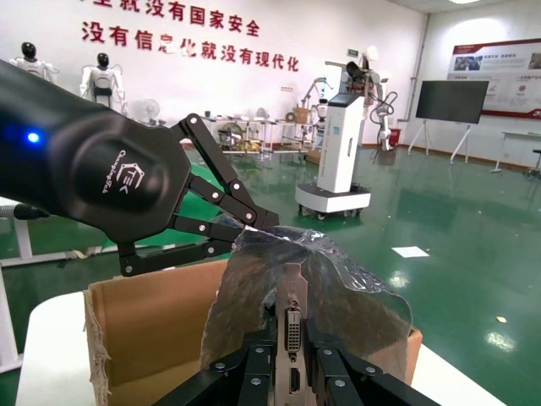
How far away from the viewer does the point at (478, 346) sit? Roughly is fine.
5 feet
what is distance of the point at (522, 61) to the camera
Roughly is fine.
17 feet
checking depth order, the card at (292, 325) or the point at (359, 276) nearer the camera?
the card at (292, 325)
